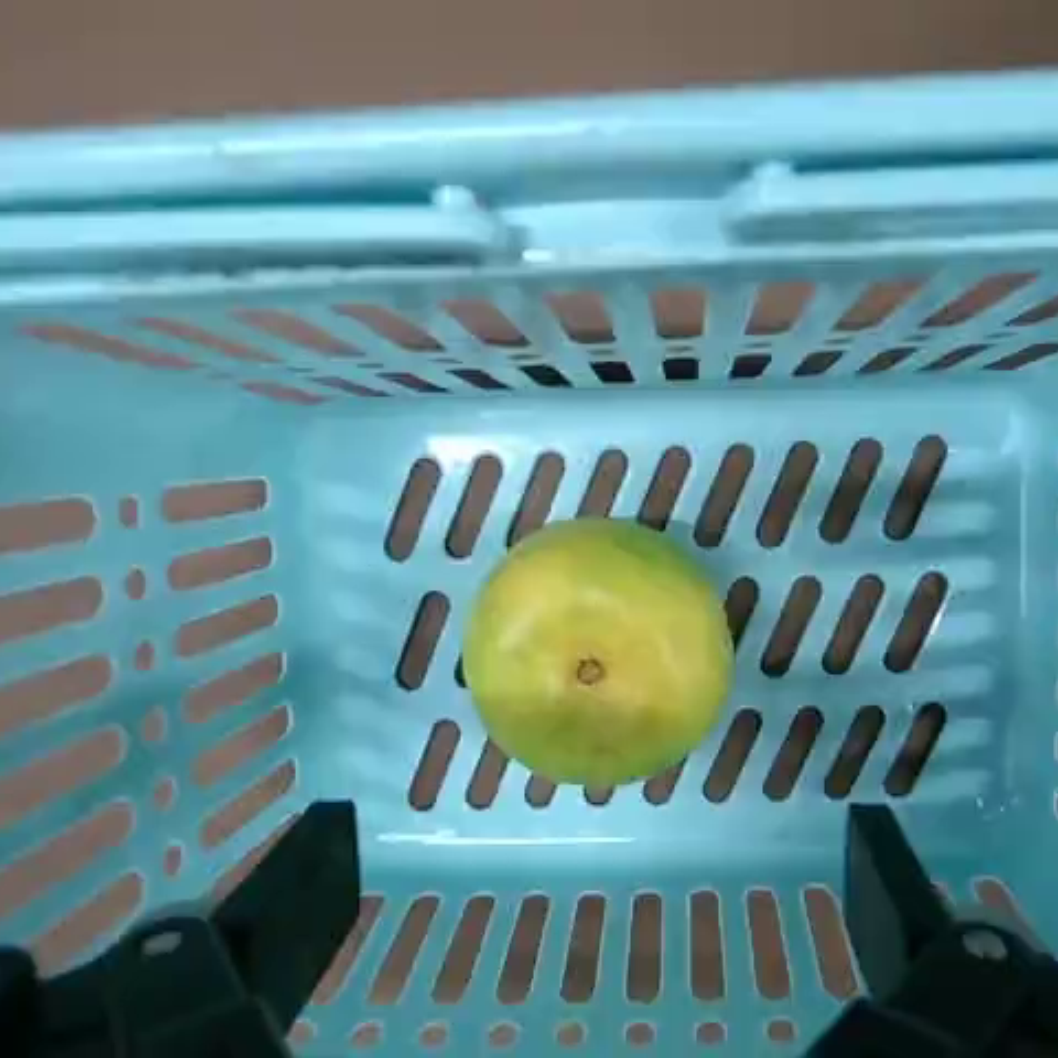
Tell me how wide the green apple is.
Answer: around 7.9 cm
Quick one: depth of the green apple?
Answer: around 24.0 cm
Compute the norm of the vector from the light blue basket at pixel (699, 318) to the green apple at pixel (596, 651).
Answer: around 10.4 cm
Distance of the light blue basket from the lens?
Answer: around 17.3 cm
